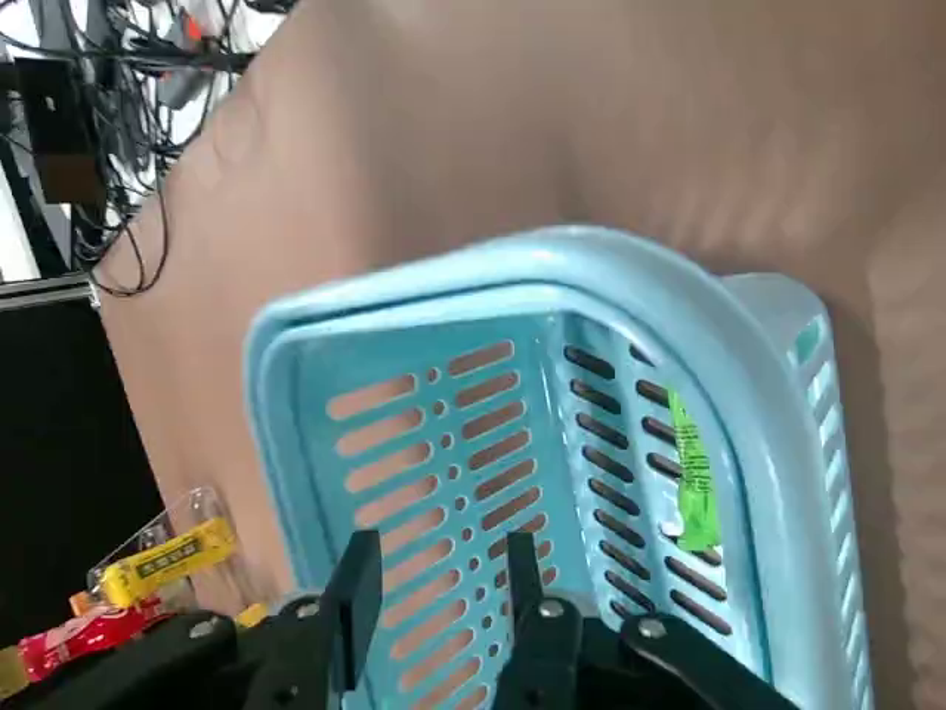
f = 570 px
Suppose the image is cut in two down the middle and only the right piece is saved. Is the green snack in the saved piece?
yes
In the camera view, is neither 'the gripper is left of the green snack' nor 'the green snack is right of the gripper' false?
yes
